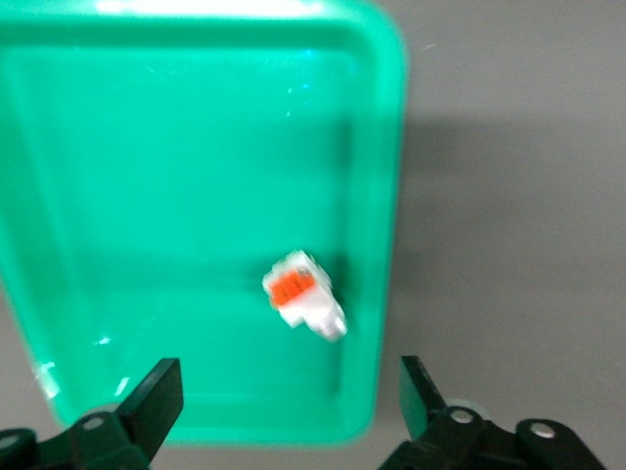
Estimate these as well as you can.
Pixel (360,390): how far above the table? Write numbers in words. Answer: Three centimetres.
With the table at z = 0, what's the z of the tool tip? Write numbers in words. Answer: Thirteen centimetres.
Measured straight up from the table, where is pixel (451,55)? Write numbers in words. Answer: Zero centimetres.
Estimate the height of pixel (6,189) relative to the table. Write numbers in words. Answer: Two centimetres.
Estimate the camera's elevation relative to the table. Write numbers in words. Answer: Twenty-five centimetres.
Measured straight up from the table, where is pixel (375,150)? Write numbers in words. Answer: Three centimetres.
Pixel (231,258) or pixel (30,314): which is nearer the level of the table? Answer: Pixel (231,258).
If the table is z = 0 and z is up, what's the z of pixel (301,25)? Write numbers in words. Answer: Two centimetres.
